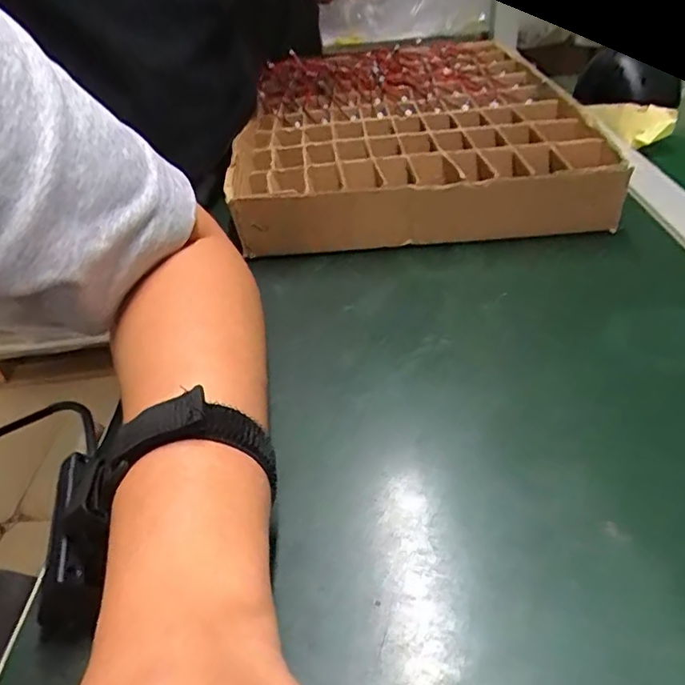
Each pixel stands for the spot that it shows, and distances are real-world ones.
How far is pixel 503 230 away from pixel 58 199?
330 millimetres

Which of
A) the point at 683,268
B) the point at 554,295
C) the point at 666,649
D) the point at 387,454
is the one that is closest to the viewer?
the point at 666,649

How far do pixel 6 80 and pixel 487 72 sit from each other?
0.508m

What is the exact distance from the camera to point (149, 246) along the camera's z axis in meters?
0.291

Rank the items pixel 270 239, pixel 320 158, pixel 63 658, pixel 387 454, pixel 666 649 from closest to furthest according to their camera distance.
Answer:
pixel 666 649, pixel 63 658, pixel 387 454, pixel 270 239, pixel 320 158

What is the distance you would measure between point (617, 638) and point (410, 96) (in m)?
0.542

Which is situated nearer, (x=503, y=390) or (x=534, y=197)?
(x=503, y=390)

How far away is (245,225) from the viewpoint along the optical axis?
433mm

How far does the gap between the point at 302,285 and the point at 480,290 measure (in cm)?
13.2

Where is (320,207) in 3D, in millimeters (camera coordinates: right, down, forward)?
(-16, -100, 419)

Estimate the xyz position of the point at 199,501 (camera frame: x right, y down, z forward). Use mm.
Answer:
(-50, 56, 198)

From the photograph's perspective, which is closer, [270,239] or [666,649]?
[666,649]

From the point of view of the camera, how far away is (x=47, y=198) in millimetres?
242

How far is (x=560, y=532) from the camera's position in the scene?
0.817ft

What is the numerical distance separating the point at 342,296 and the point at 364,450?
140 mm

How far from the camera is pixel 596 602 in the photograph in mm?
226

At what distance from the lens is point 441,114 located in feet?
1.752

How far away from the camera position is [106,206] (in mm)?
268

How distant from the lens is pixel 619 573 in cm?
23.2

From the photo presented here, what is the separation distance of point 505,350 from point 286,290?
0.164 m

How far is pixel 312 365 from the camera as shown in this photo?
1.159 ft

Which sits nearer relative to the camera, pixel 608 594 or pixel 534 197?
pixel 608 594

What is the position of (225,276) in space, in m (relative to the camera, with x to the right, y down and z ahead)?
(-0.065, -0.037, 0.314)
